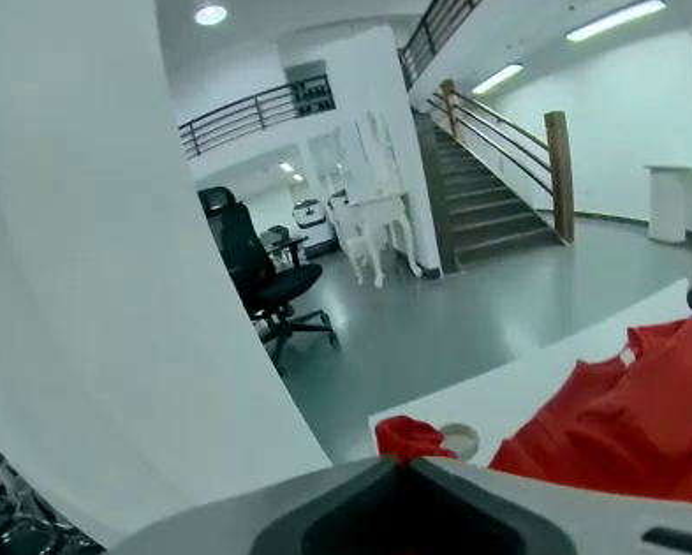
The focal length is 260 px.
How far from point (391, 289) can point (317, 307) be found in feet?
2.27

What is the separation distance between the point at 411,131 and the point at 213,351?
2163 mm

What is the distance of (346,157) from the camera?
3.93 meters

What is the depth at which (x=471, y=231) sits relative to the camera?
8.053ft

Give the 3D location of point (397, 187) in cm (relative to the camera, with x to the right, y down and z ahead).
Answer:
(43.7, -82.0, 238.0)

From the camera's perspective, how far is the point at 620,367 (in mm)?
228

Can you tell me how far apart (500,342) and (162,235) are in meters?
1.38

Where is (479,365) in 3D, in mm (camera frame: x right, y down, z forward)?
(613, 397, 1077)

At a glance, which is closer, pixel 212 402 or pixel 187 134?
pixel 212 402

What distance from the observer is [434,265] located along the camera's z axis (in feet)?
7.17

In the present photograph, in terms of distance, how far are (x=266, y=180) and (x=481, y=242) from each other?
15.899 feet

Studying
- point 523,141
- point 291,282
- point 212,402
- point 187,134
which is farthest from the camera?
point 187,134

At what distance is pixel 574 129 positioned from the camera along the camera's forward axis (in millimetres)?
2690

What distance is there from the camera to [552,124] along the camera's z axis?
6.367ft

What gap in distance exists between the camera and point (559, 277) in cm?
159.9

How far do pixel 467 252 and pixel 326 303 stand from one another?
136.8 centimetres

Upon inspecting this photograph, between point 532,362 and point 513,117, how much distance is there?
5.17 m

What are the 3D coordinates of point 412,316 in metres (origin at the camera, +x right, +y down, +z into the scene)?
(0.445, 0.255, 1.738)

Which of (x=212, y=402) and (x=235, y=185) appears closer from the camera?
(x=212, y=402)

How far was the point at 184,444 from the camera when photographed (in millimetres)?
222

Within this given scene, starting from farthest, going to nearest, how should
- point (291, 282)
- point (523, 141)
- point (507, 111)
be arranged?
point (507, 111) → point (523, 141) → point (291, 282)

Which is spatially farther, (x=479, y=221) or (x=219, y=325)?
(x=479, y=221)

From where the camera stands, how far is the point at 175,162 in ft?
0.98
